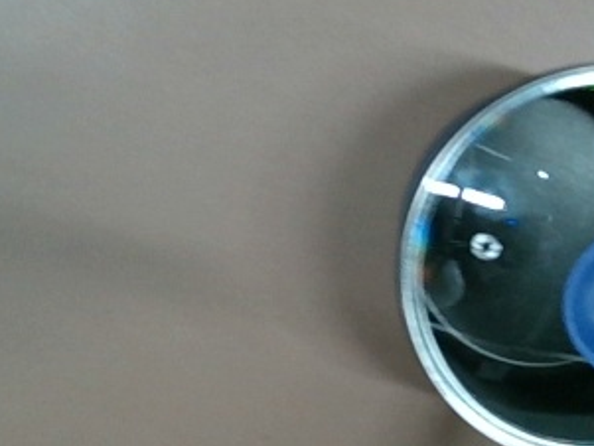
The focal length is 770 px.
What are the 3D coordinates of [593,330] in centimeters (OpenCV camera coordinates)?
(10.7, 3.9, 26.5)

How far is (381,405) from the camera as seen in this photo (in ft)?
1.338

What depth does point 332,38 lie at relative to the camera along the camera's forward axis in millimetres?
383

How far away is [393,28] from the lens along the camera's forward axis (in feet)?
1.246

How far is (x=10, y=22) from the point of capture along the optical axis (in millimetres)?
394

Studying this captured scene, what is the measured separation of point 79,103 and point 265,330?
14.7 centimetres

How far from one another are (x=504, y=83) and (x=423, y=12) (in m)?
0.054

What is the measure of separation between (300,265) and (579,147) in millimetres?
153

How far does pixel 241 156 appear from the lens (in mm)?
395

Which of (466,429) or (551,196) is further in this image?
(466,429)

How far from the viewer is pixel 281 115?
0.390 m

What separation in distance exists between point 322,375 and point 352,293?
0.048 meters

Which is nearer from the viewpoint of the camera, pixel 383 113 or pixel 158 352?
pixel 383 113

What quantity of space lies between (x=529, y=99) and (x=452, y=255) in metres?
0.099

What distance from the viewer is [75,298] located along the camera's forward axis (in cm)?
41.1

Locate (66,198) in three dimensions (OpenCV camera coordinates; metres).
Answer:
(-0.115, -0.012, 0.404)

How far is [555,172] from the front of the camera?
366 millimetres

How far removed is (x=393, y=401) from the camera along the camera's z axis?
0.407 metres

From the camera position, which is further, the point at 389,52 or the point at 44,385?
the point at 44,385

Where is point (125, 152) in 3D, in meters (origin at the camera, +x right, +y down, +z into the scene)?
(-0.085, -0.035, 0.399)

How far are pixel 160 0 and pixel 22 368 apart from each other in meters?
0.202
